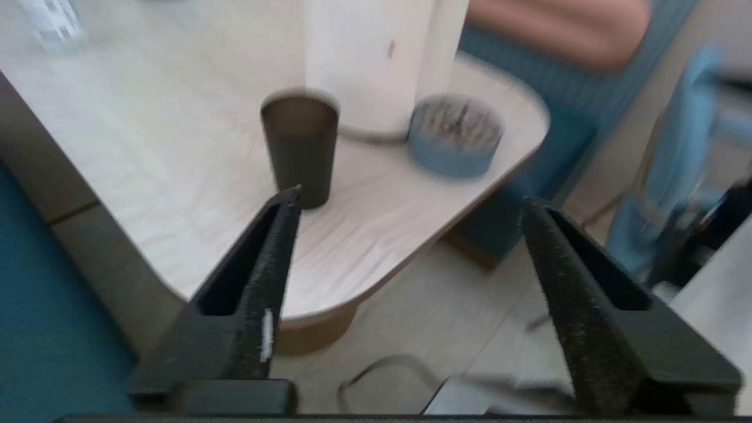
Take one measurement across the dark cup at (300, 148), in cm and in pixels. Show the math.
Actual size ≈ 6.4 cm
Edges: (268, 148), (334, 148)
Size in pixels = 334 - 268 = 66 px
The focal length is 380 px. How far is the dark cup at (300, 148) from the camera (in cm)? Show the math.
Distance = focal length · actual size / size in pixels = 380 · 6.4 / 66 = 36.8 cm
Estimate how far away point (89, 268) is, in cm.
113.9
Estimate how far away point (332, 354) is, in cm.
98.7
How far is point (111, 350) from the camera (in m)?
0.585
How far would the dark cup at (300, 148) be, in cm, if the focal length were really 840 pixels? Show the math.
Distance = focal length · actual size / size in pixels = 840 · 6.4 / 66 = 81.5 cm
